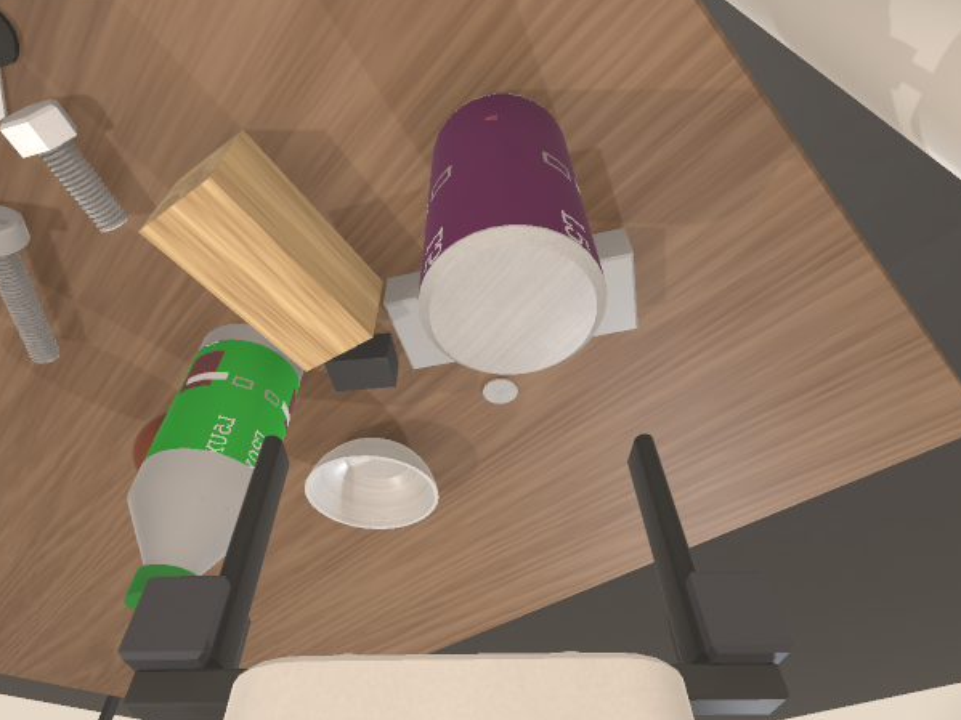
Question: Check: the coin @ 499,390 lies to the left of the end effector? Return a boolean.
Answer: False

Question: If the hand keeps moving straight where it points, how far until the fingertips are level with the block @ 364,366? (Unit: centimetres) A rough figure will do.
Answer: 17

Question: How far do the fingertips need to slide left or right to match up with the bowl @ 373,485? (Unit: centimetres) A rough figure will do.
Answer: 8 left

Question: Along the gripper's forward direction, how far do the fingertips have left to the bowl @ 373,485? (Unit: centimetres) A rough figure will do.
Answer: 19

